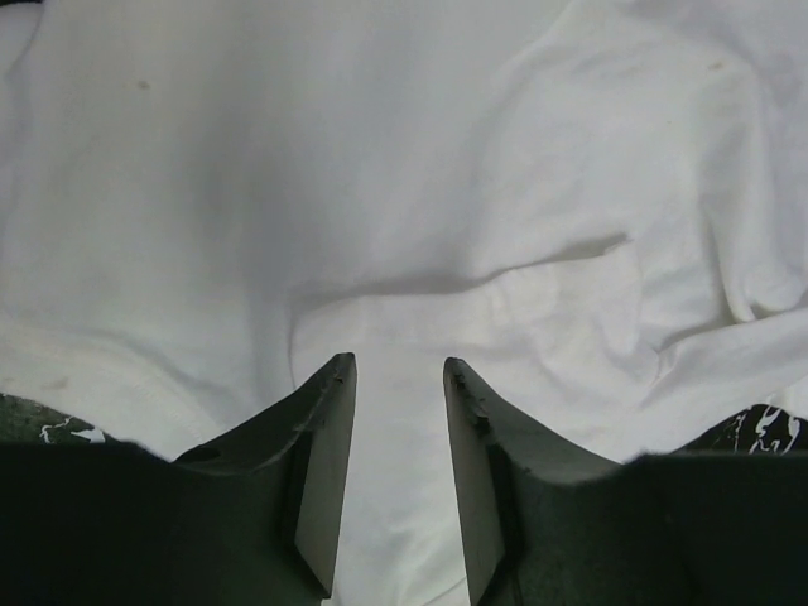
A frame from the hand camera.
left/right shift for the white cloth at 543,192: 60 millimeters right
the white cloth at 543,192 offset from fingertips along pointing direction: 93 millimeters
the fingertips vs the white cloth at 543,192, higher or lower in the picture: lower
